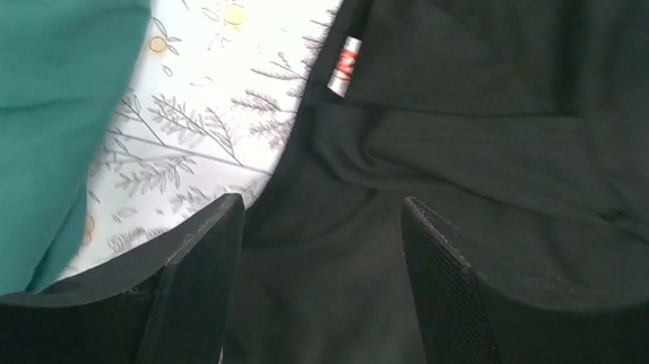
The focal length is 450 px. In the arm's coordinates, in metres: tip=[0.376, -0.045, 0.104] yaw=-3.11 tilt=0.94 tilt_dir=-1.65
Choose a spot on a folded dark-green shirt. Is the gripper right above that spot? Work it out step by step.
Folded dark-green shirt: at (37, 47)
Where the gripper would land: (298, 197)
Error right in the picture ≈ -0.109 m
Error up in the picture ≈ 0.061 m
Picture right, in the arm's axes = (cos(yaw), sin(yaw)) = (cos(-3.11), sin(-3.11)) = (-1.000, -0.032)
Picture up, in the arm's axes = (-sin(yaw), cos(yaw)) = (0.032, -1.000)
Move = error right * picture right + error up * picture up = -0.109 * (-1.000, -0.032) + 0.061 * (0.032, -1.000) = (0.111, -0.058) m
New position = tip + move = (0.376, -0.045) + (0.111, -0.058) = (0.487, -0.103) m
Distance to move = sqrt(0.111^2 + (-0.058)^2) = 0.125 m
Lined up (within 0.02 m)? 0.125 >= 0.02, so no
